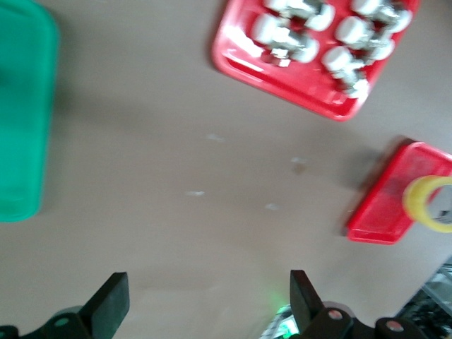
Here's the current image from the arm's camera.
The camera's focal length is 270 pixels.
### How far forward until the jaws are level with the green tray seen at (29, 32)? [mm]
approx. 211 mm

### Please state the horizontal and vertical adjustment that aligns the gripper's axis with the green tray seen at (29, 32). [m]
left: 0.250 m, up: 0.228 m

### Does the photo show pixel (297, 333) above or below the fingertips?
below

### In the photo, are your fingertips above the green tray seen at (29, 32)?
no

